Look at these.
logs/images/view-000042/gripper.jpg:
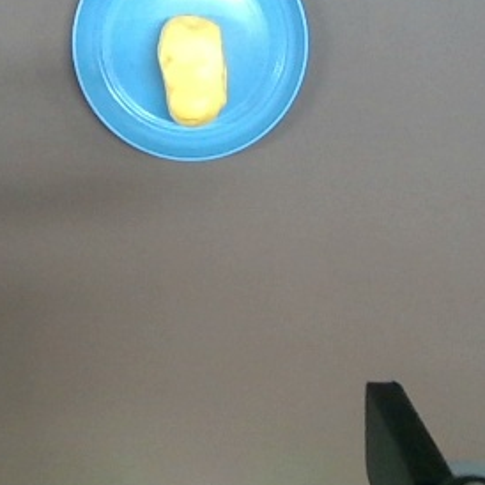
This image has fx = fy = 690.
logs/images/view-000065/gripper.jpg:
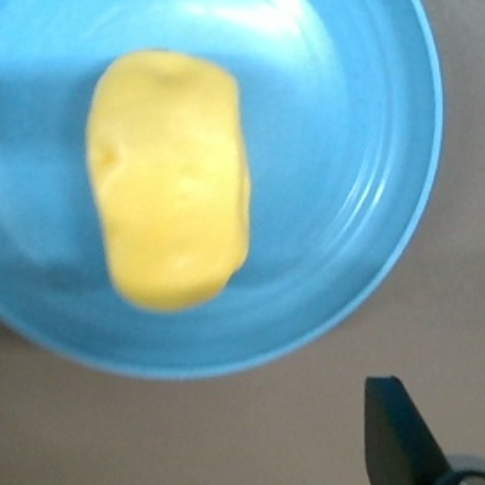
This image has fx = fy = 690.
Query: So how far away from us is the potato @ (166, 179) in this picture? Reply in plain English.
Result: Measured from the camera, the potato @ (166, 179) is 22.1cm away.
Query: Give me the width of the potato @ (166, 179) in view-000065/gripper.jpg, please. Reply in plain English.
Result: A gripper closing on the potato @ (166, 179) in view-000065/gripper.jpg needs an opening of about 5.2cm.
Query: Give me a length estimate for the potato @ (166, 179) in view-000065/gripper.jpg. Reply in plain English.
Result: Measured along its longest side, the potato @ (166, 179) in view-000065/gripper.jpg is about 8.8cm.
